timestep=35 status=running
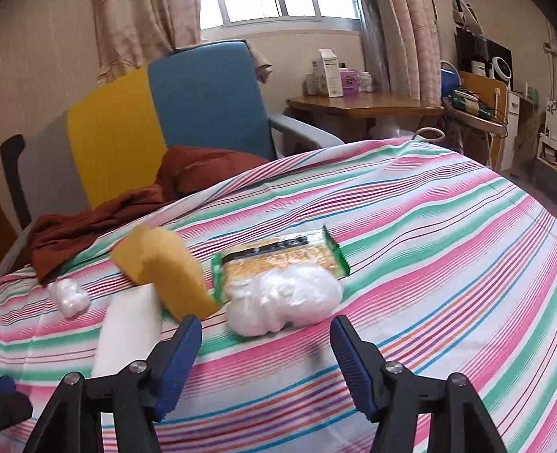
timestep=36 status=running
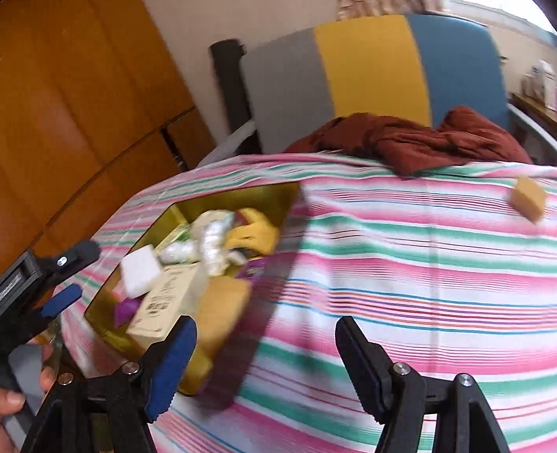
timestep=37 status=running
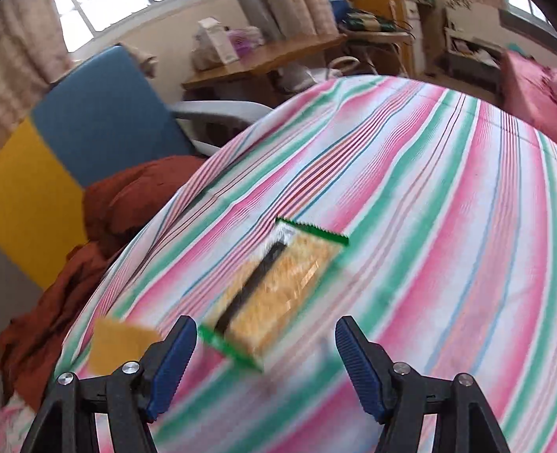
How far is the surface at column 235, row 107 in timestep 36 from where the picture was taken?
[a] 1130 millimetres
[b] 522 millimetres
[a]
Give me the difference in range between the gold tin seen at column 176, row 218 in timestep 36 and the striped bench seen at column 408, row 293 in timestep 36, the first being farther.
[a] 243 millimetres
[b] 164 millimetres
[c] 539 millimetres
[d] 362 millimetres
[a]
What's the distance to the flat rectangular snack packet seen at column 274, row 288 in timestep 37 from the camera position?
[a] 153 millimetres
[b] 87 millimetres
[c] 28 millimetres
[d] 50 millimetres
[a]
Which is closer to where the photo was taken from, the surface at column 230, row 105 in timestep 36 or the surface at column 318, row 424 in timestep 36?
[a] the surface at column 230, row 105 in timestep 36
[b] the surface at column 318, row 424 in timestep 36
[b]
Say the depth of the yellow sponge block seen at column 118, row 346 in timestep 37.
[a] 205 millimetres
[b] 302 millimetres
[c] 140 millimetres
[c]
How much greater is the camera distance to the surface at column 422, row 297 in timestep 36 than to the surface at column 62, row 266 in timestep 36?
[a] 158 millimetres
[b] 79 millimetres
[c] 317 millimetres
[b]
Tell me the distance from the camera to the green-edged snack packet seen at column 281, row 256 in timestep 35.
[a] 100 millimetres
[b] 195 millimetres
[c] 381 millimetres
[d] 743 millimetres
[b]
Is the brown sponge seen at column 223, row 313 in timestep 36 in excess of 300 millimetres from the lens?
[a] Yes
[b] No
[b]
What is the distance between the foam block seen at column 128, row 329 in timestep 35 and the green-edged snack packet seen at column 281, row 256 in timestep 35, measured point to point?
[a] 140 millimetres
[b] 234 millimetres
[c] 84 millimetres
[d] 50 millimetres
[a]
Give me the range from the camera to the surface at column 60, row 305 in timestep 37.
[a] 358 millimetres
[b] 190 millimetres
[b]
